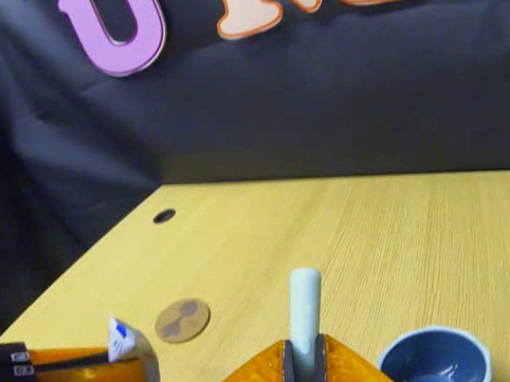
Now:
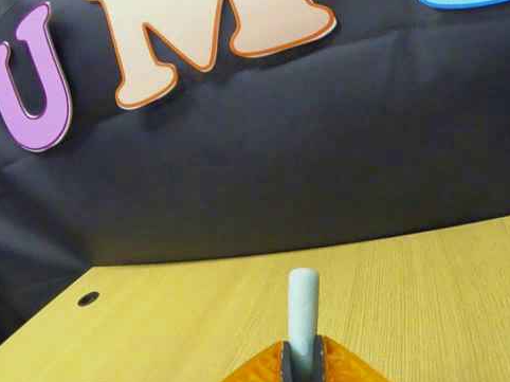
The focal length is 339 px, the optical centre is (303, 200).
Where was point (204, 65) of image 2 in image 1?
[310, 5]
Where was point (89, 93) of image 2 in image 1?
[185, 23]
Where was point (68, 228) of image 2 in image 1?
[143, 147]
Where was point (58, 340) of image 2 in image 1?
[138, 257]
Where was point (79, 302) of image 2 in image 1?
[155, 219]
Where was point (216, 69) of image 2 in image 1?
[321, 10]
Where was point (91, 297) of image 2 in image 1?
[167, 214]
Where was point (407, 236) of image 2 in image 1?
[473, 176]
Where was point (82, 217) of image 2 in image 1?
[165, 139]
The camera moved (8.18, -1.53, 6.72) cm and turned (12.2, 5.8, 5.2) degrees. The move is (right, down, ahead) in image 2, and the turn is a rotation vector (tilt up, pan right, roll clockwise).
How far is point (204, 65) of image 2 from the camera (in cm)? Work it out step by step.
Match in image 1: (310, 5)
Lens distortion: too large to triangulate
Estimated depth ≈ 46.7 cm
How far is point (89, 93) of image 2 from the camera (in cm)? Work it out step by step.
Match in image 1: (185, 23)
Lens distortion: too large to triangulate
Estimated depth ≈ 49.7 cm
